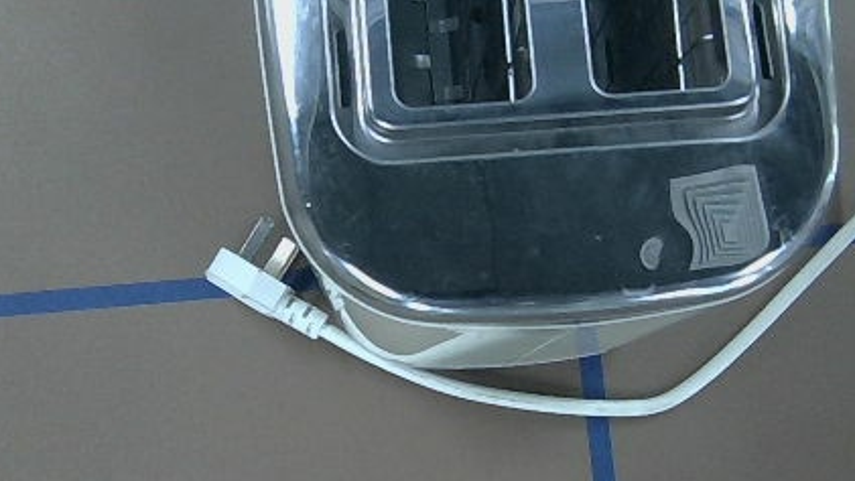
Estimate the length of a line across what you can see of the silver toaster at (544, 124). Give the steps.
Actual size: about 15.3 cm
Opposite edges: (269, 124), (837, 124)
Apparent size = 837 - 269 = 568 px
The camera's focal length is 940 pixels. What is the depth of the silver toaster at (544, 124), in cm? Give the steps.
Distance = focal length * actual size / apparent size = 940 * 15.3 / 568 = 25.3 cm
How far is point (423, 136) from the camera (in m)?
0.248
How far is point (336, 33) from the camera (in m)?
0.252
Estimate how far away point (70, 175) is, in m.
0.432
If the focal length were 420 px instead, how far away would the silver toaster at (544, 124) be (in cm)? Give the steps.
Distance = focal length * actual size / apparent size = 420 * 15.3 / 568 = 11.3 cm
